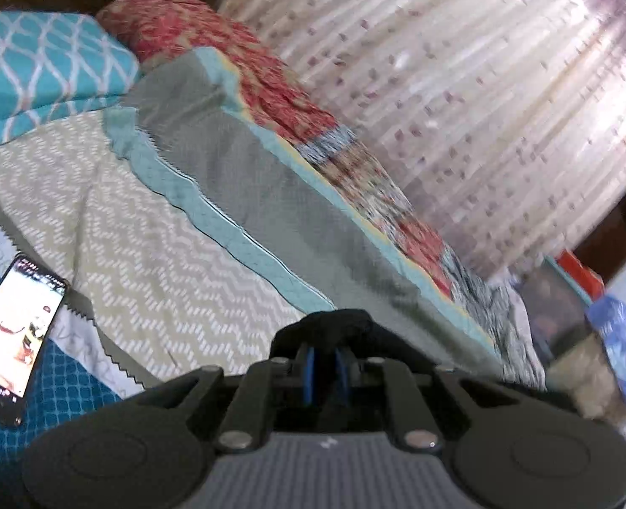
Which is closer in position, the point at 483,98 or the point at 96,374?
the point at 96,374

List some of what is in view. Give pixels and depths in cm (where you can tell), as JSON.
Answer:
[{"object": "grey-green blanket", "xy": [257, 181], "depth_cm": 68.5}, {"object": "black pants", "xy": [329, 326]}, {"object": "red patterned quilt", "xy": [223, 46], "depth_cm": 74.4}, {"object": "lit phone", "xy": [17, 337]}]

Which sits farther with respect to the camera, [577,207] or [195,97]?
[577,207]

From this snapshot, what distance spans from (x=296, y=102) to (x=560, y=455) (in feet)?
3.755

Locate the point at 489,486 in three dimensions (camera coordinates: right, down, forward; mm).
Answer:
(31, 41, 38)

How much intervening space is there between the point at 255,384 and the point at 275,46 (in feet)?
4.755

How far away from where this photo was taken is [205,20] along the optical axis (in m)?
0.699

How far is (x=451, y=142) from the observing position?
1.292m

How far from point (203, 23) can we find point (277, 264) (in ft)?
2.402

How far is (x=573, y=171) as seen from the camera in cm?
122.5

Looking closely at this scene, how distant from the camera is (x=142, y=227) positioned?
0.414m

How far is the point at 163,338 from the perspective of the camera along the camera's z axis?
1.032 feet

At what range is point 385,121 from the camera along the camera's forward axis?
4.170ft

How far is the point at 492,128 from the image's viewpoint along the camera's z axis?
48.18 inches

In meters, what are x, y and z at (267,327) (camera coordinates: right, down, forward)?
(-0.068, 0.108, 0.461)

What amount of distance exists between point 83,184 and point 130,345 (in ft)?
0.887

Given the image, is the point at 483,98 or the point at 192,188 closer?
the point at 192,188

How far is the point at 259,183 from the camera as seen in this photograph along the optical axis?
68.7cm
